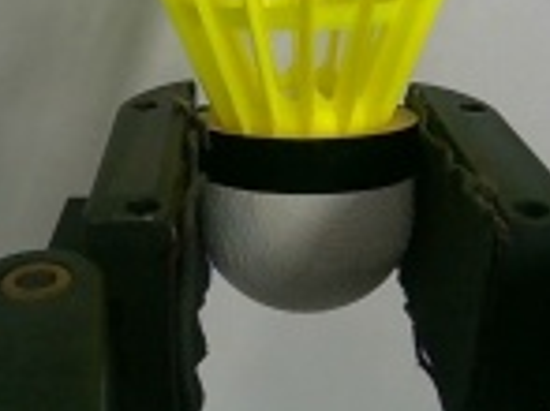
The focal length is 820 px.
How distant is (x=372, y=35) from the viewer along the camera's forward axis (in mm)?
74

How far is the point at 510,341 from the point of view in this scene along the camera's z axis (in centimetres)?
7.0

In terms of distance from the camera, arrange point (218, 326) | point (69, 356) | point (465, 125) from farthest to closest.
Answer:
point (218, 326) → point (465, 125) → point (69, 356)

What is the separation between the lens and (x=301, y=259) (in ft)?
0.28

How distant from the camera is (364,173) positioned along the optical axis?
0.265 ft

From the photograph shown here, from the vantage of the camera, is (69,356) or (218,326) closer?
(69,356)

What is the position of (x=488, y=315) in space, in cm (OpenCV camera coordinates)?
(1.7, 0.9, 6.9)

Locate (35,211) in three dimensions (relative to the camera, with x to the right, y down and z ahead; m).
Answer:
(-0.046, 0.001, 0.154)

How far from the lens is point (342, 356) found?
0.17 metres

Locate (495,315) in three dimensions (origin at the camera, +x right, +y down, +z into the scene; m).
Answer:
(0.018, 0.009, 0.069)

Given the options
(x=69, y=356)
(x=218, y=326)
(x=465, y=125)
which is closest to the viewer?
(x=69, y=356)

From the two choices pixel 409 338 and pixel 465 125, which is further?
pixel 409 338

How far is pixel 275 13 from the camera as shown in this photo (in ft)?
0.23

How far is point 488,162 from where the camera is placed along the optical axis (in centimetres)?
7.7

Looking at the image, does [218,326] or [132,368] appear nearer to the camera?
[132,368]

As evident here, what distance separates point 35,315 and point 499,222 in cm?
3.8

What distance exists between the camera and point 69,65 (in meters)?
0.15

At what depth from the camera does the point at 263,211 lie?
3.27 inches

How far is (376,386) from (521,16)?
0.08 metres

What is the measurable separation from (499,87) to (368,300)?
5.3cm
